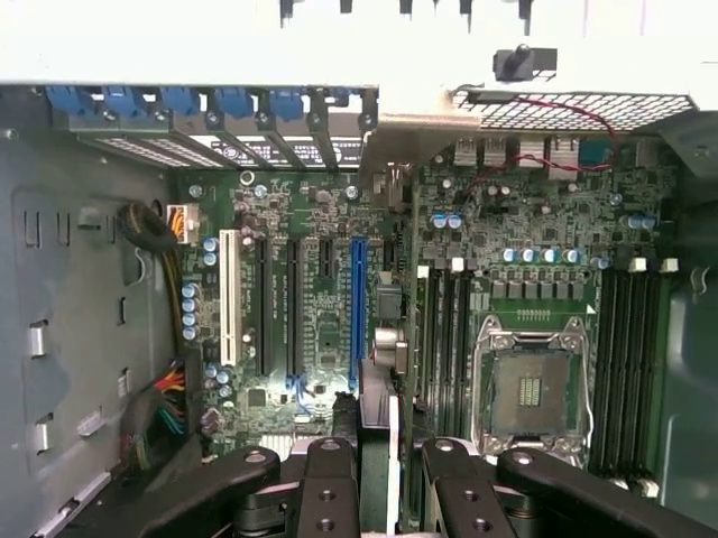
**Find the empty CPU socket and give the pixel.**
<531, 387>

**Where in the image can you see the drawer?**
Not in the image.

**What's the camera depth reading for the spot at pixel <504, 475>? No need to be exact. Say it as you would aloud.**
Ninety-eight millimetres.

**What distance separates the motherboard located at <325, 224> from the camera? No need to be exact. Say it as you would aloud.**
Two hundred eighty-five millimetres.

